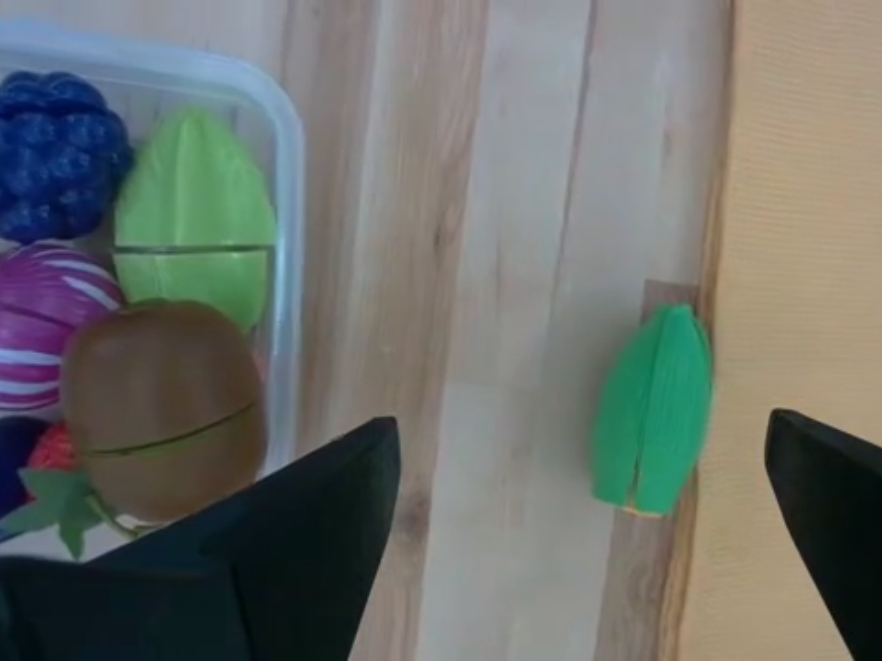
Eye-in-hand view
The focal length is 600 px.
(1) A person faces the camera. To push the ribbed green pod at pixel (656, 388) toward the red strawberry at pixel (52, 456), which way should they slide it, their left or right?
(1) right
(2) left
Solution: 1
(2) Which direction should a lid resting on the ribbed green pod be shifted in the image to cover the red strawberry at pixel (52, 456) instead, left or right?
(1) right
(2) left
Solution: 2
